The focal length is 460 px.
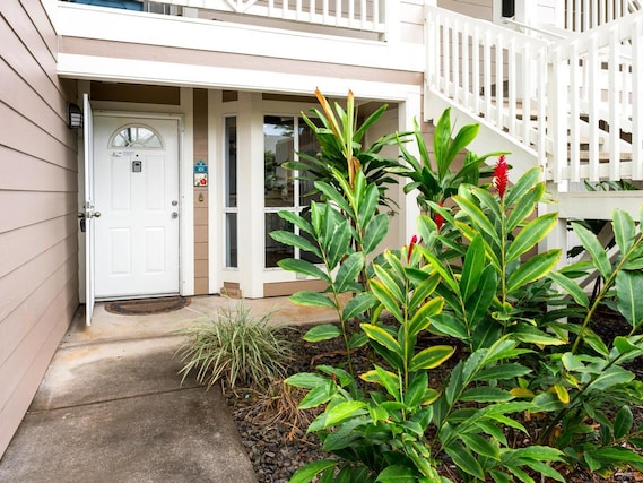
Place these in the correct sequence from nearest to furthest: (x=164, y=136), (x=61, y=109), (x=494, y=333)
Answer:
(x=494, y=333), (x=61, y=109), (x=164, y=136)

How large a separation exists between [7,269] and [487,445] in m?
2.07

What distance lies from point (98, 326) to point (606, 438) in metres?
3.58

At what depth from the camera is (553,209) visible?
346 centimetres

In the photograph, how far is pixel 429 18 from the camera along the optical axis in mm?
4319

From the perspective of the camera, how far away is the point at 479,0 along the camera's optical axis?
6.12 meters

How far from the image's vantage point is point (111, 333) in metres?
3.63

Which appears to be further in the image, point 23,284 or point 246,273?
point 246,273

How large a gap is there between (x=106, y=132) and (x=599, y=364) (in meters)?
4.65

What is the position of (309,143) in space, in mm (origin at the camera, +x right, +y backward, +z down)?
(-143, -5174, -1109)

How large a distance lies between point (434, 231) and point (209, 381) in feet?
5.39

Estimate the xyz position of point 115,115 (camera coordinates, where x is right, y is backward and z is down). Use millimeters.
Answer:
(-2094, -4605, -1276)

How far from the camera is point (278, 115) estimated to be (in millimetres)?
4953

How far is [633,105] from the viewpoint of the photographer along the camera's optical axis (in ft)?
8.55

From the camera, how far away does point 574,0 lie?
19.3ft

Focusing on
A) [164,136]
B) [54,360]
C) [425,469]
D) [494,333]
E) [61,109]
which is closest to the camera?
[425,469]

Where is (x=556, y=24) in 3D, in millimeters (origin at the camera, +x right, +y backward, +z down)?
(2568, -5102, -2374)

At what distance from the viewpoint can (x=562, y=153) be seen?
3055mm

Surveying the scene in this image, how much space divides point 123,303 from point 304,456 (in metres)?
3.26

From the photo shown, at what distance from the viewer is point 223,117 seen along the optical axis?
194 inches

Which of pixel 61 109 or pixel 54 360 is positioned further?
pixel 61 109

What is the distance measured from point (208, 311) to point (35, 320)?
1.86 metres

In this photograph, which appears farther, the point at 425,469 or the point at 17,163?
the point at 17,163
